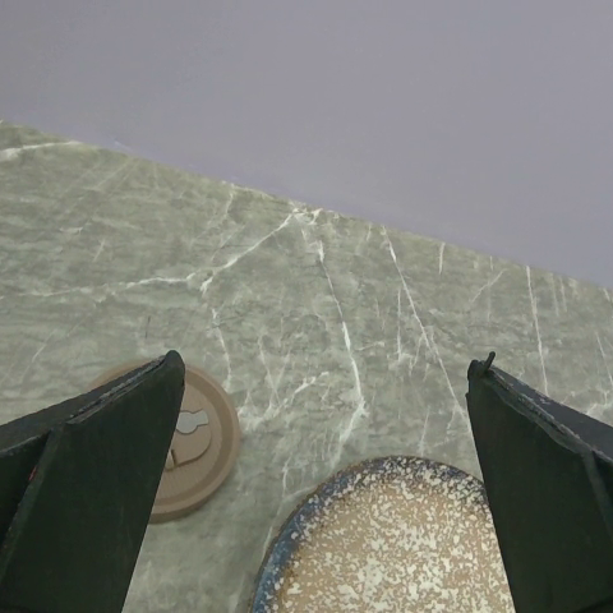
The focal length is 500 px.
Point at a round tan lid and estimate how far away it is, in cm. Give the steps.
Position in the image: (204, 450)
Edges: (187, 514), (218, 385)
Size in pixels = √((218 - 187)² + (514 - 385)²) = 133 px
Actual size ≈ 9.5 cm
Distance from the camera = focal length × actual size / size in pixels = 500 × 9.5 / 133 = 35.7 cm
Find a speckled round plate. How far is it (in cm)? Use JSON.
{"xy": [393, 535], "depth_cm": 38.5}
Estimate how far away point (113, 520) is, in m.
0.106
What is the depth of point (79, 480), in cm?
9.3
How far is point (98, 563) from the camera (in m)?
0.101
